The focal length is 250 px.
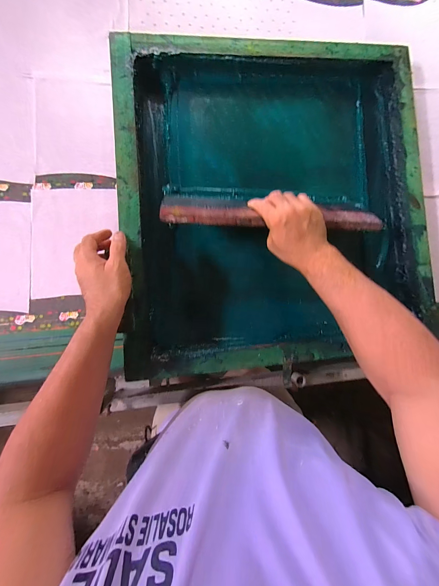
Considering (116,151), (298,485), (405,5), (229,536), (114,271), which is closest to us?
(229,536)

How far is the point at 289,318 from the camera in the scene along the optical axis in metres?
0.540

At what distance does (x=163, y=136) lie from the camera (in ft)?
1.700

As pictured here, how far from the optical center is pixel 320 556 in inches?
7.48

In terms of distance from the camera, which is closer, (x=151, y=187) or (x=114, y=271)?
(x=114, y=271)

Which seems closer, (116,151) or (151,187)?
(116,151)

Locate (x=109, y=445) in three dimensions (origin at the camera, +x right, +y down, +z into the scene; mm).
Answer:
(-558, 771, 1334)

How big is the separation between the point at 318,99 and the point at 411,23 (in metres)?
0.341

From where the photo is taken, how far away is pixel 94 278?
38.2 cm

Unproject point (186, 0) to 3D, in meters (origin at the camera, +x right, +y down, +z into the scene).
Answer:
(-0.071, -0.633, 0.523)

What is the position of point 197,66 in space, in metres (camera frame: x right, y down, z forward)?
(-0.044, -0.458, 0.495)

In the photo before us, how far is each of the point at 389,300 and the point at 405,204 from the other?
0.324 metres

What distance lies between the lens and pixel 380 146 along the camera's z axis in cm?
57.7

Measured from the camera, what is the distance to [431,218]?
1.957ft

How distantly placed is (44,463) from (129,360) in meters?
0.176

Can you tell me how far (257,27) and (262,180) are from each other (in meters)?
0.351

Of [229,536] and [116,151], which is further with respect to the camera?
[116,151]

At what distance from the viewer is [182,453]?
323mm

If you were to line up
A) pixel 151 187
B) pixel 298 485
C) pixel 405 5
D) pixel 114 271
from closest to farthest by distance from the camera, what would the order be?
pixel 298 485
pixel 114 271
pixel 151 187
pixel 405 5

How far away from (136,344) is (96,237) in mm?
198

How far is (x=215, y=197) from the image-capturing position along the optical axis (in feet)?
1.671

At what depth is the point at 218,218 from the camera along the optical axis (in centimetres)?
42.7

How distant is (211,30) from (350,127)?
14.76 inches
